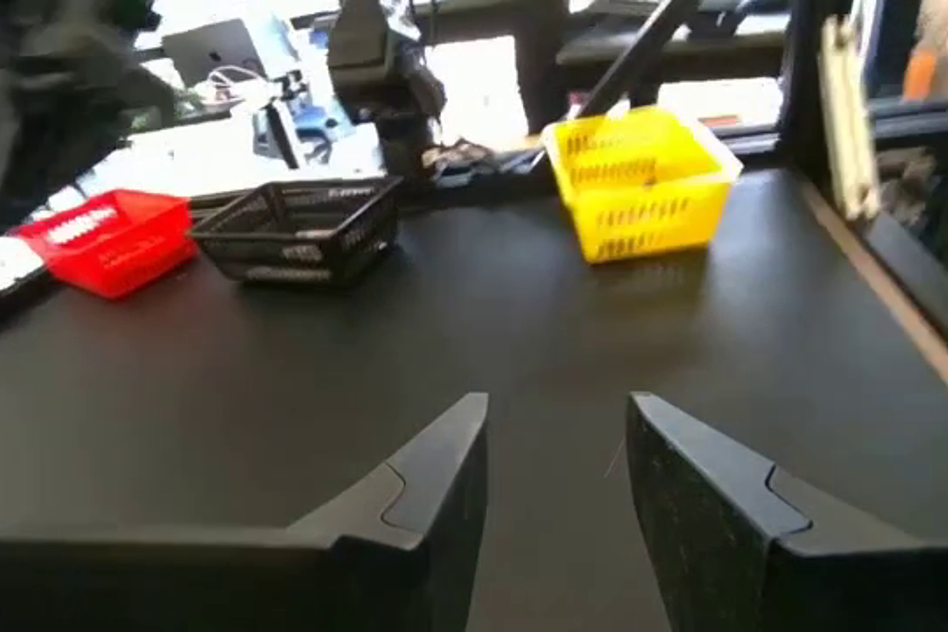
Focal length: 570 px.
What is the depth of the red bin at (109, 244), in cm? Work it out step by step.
Physical size ≈ 13.9 cm
Edges: (51, 270), (189, 213)
Size in pixels = √((189 - 51)² + (270 - 213)²) = 149 px
Depth = focal length × physical size / size in pixels = 570 × 13.9 / 149 = 53.2 cm
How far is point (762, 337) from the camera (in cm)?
31.7
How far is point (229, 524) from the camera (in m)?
0.277
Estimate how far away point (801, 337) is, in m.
0.312
